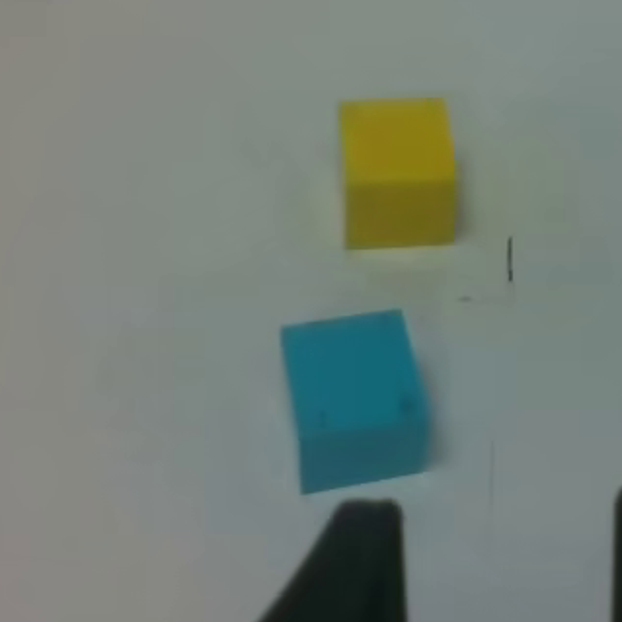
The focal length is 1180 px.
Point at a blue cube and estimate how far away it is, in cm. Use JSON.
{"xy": [353, 398], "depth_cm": 36.4}
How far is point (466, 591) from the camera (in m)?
0.365
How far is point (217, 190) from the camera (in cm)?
45.7
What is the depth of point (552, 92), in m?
0.509
